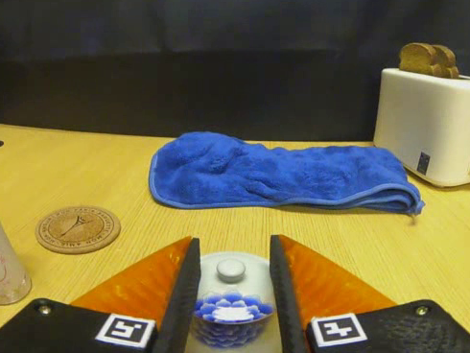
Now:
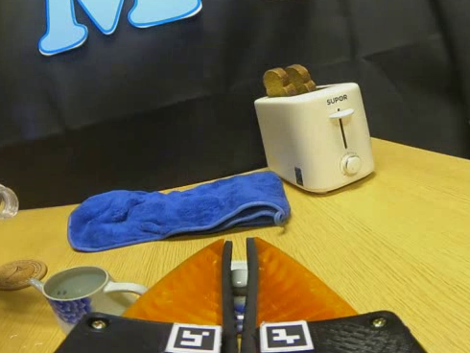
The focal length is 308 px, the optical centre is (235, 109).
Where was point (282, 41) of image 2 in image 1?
[413, 18]
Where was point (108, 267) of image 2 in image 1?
[208, 235]
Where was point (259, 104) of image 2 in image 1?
[389, 74]
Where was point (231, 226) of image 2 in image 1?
[359, 206]
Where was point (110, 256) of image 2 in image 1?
[208, 219]
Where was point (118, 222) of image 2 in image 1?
[216, 173]
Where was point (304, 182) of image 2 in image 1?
[427, 171]
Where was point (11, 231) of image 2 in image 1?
[64, 159]
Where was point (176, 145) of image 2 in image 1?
[285, 96]
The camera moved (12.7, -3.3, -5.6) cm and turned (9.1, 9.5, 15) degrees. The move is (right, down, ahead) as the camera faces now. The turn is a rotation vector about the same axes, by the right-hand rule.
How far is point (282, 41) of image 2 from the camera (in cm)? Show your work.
In image 1: (413, 18)
Lens distortion: too large to triangulate
Estimated depth: about 69.8 cm
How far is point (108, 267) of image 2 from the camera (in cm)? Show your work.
In image 1: (208, 235)
Lens distortion: too large to triangulate
Estimated depth: about 31.2 cm
